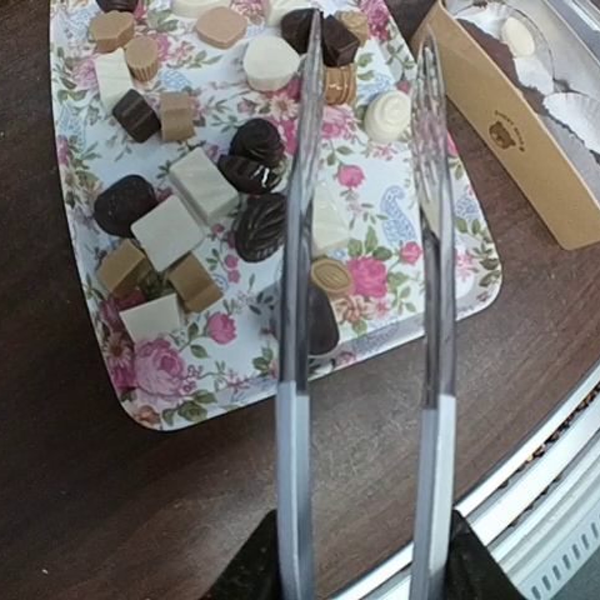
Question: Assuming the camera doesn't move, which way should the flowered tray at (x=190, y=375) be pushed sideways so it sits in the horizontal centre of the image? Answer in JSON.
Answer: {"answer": "right"}

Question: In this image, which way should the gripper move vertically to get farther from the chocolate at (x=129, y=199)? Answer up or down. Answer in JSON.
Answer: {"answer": "down"}

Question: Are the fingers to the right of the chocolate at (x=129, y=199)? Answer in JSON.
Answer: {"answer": true}

